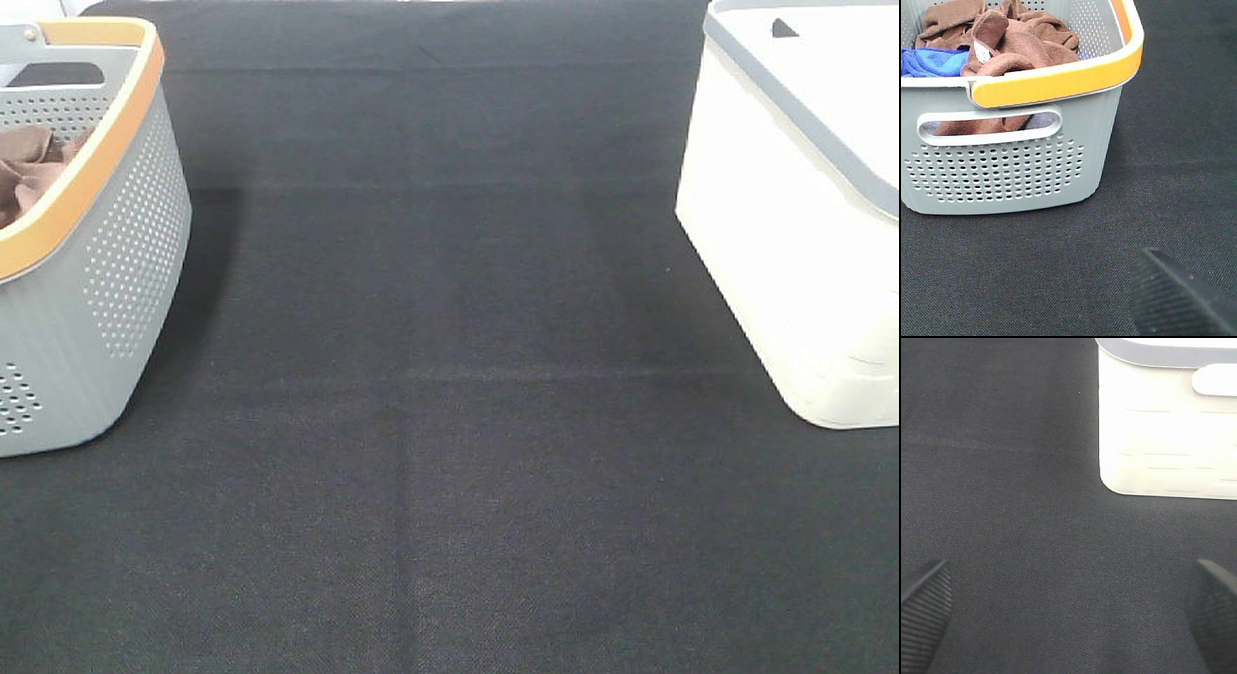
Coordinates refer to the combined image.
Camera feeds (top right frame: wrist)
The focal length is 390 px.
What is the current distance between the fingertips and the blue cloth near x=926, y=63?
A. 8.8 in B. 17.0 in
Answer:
B. 17.0 in
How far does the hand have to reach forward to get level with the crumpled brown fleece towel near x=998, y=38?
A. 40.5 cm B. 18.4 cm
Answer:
A. 40.5 cm
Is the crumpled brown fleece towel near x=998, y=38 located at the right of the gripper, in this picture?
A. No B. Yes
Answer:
A. No
